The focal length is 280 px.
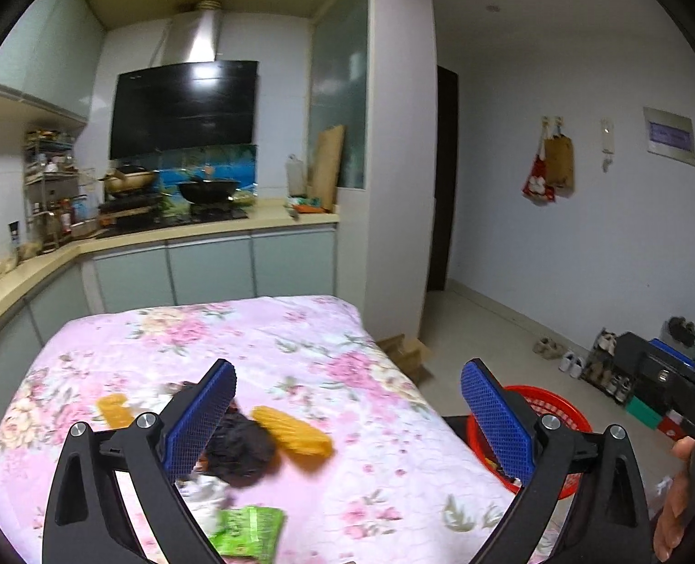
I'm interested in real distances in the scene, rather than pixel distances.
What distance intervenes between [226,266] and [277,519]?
1059 millimetres

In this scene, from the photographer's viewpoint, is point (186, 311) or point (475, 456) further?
point (186, 311)

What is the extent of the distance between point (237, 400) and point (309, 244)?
37.95 inches

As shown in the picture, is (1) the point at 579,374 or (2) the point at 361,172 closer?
(2) the point at 361,172

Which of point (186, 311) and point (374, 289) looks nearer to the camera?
point (186, 311)

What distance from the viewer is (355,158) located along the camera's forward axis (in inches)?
41.26

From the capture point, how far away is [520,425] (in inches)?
2.49

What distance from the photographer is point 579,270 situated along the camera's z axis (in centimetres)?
136.7

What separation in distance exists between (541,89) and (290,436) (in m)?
2.31

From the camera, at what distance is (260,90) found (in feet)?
4.35

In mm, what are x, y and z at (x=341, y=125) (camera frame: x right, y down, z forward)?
(-27, -700, 1115)

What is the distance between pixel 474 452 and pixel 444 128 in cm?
238.3

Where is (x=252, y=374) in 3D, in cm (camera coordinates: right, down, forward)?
(-12.9, 12.6, 35.5)

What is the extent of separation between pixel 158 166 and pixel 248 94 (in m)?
0.65

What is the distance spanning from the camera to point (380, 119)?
0.89 meters

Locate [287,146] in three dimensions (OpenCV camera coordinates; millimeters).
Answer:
(-360, -816, 1532)

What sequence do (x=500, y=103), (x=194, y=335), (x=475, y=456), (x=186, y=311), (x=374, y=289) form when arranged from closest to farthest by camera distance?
1. (x=475, y=456)
2. (x=194, y=335)
3. (x=186, y=311)
4. (x=374, y=289)
5. (x=500, y=103)

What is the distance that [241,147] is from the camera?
1.41 meters

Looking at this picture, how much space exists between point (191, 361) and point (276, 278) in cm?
85.3

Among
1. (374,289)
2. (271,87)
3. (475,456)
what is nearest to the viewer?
(475,456)

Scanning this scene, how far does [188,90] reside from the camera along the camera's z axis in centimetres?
105.8

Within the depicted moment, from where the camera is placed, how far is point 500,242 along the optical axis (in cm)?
195.7

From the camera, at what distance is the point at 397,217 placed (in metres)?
1.05
